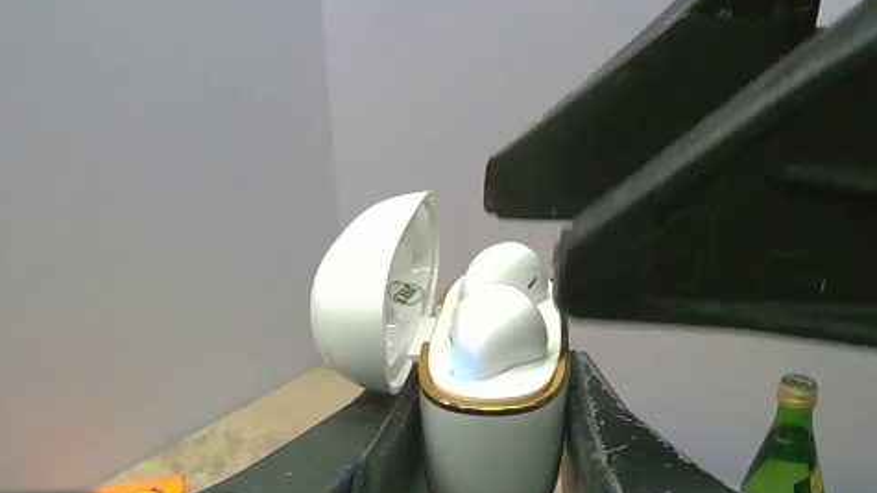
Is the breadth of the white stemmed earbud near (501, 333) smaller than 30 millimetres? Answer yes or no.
Yes.
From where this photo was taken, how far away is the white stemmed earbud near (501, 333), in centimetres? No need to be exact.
11 centimetres.
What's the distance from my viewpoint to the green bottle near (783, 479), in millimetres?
525 millimetres.
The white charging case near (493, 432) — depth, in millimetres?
100 millimetres.
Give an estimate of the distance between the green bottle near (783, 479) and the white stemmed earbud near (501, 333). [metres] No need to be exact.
0.48 metres.
